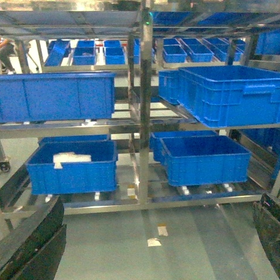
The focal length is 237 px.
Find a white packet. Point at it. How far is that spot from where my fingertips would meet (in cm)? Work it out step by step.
Where the fingertips would meet: at (162, 199), depth ≈ 10.0 cm
White packet: at (72, 158), depth ≈ 112.4 cm
Ahead = object depth − fingertip depth = 112.4 − 10.0 = 102.4 cm
Right of the fingertips ≈ -33.8 cm
Down from the fingertips ≈ 3.8 cm
Total distance = √(ahead² + right² + down²) = √(102.4² + (-33.8)² + 3.8²) = 107.9 cm
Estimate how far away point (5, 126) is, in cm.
88.7
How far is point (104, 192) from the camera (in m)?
1.273
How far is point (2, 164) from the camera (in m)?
1.688
